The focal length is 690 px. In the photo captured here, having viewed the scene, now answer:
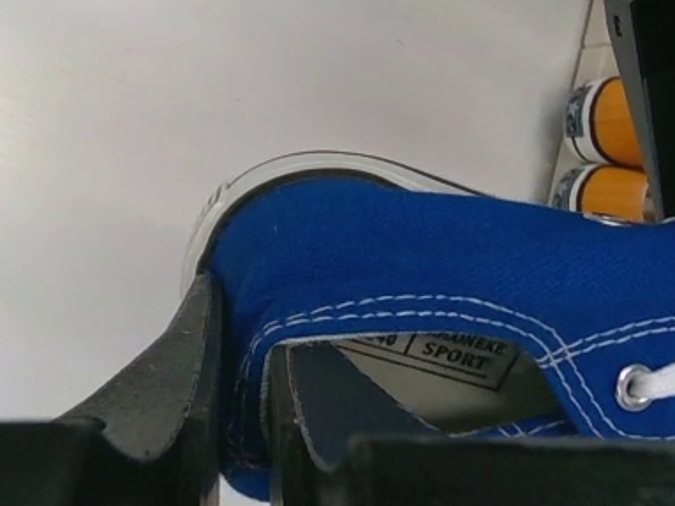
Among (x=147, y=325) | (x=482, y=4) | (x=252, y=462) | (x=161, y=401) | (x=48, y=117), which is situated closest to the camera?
(x=161, y=401)

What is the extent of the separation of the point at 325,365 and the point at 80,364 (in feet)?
1.120

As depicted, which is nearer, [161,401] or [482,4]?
[161,401]

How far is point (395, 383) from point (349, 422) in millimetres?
68

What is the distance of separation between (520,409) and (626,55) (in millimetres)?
86

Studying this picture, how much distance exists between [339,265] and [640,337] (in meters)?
0.060

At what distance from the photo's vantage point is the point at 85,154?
15.29 inches

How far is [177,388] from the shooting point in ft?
0.286

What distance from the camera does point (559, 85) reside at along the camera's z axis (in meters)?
0.570

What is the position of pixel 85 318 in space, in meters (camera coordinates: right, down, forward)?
(-0.149, 0.039, 0.399)

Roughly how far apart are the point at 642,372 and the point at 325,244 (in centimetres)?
6.6

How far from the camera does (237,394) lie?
0.371ft

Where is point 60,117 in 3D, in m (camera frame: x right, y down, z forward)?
(-0.159, -0.078, 0.379)

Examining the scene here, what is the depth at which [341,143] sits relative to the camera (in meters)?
0.474

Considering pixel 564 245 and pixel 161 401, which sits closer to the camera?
pixel 161 401

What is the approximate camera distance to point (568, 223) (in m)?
0.140

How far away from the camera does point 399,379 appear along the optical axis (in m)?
0.146

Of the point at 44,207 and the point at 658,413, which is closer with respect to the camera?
the point at 658,413

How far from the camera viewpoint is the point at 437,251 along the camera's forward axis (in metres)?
0.130

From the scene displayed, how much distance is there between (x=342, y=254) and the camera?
127 millimetres

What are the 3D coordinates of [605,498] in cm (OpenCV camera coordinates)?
(1.2, 1.1, 3.4)

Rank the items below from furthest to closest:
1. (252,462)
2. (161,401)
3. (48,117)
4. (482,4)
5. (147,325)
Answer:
(482,4)
(147,325)
(48,117)
(252,462)
(161,401)
